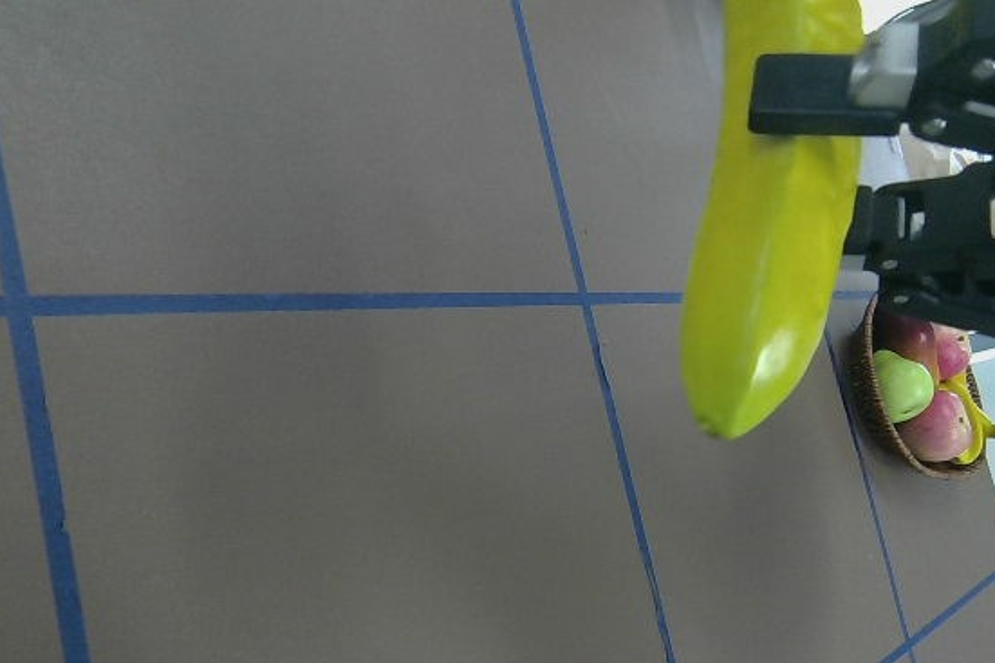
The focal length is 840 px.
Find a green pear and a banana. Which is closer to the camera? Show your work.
Green pear: at (907, 382), depth ~ 91.9 cm
Banana: at (779, 214), depth ~ 25.7 cm
Comparison: 25.7 < 91.9
Closer: banana
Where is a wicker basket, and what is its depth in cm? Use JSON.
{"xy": [862, 373], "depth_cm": 94.5}
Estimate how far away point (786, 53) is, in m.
0.248
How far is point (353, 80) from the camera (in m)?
0.548
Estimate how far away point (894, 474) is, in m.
0.987
